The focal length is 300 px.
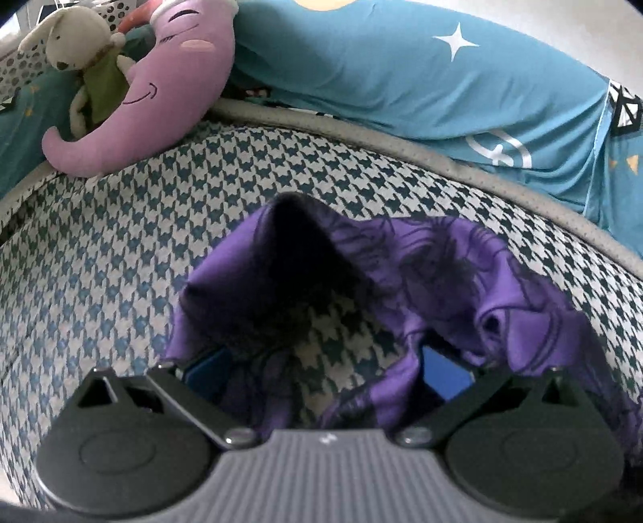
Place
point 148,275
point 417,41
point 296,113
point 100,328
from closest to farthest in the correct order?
1. point 100,328
2. point 148,275
3. point 417,41
4. point 296,113

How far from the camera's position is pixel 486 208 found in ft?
0.812

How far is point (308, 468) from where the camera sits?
0.050 metres

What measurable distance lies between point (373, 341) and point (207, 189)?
0.679 feet

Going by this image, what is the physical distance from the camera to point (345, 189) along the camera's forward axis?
25.7 cm

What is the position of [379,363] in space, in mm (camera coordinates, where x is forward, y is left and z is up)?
(173, -31, -52)

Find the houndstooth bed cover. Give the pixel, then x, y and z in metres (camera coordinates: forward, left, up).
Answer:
(121,257), at (0.217, 0.183, 0.017)

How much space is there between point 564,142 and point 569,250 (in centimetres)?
11.3

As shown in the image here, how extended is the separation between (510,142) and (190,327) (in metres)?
0.328

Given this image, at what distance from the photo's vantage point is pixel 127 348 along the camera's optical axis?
0.567 ft

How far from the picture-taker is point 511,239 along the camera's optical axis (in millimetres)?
225

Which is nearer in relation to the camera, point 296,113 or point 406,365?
point 406,365

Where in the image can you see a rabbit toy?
(76,44)

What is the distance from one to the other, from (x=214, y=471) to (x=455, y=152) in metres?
0.335

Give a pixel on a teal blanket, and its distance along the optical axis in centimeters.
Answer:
(381, 77), 28.0 centimeters

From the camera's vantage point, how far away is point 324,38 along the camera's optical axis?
0.279m

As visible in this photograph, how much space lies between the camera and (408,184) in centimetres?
26.3

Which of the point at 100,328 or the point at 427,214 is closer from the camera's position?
the point at 100,328

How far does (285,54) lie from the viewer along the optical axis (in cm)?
31.0

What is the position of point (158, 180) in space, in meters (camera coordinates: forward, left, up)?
(0.261, 0.175, 0.099)

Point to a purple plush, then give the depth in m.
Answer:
[161,104], 0.240 m
